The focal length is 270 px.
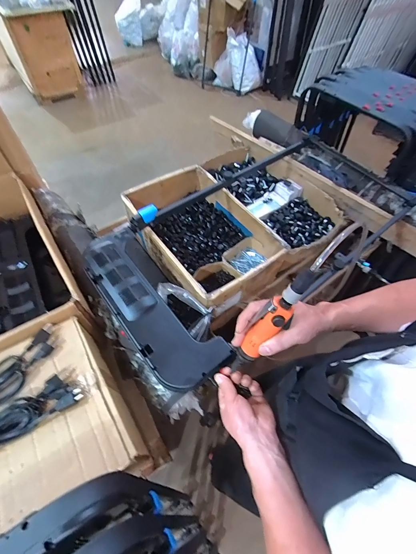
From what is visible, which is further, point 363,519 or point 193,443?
point 193,443

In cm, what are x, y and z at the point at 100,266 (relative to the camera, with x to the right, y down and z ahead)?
(-28.9, -3.0, 71.7)

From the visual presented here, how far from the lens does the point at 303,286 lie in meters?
0.37

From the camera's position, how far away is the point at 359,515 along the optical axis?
0.817ft

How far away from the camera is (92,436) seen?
0.50m

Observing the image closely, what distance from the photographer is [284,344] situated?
0.42 meters

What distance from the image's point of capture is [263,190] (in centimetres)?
114.5

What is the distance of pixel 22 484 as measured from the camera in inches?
18.26

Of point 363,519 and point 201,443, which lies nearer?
point 363,519

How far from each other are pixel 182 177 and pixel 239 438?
897 millimetres

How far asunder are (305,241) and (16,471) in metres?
1.01

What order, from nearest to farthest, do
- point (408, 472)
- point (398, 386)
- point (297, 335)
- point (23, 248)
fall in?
1. point (408, 472)
2. point (398, 386)
3. point (297, 335)
4. point (23, 248)

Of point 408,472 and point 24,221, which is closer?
point 408,472

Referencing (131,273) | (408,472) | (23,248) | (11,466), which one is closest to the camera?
(408,472)

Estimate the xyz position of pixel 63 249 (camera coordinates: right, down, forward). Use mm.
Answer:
(-430, -82, 794)

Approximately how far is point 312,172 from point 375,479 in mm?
1041

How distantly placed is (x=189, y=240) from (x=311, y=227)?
0.48 metres

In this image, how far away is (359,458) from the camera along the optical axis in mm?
264

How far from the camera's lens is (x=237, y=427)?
1.482 feet

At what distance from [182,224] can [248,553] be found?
136.7 centimetres

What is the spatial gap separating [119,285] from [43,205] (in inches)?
18.50

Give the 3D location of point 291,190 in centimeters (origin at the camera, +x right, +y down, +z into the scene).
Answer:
(34.2, -35.3, 108.5)

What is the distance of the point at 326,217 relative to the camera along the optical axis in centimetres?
106.5
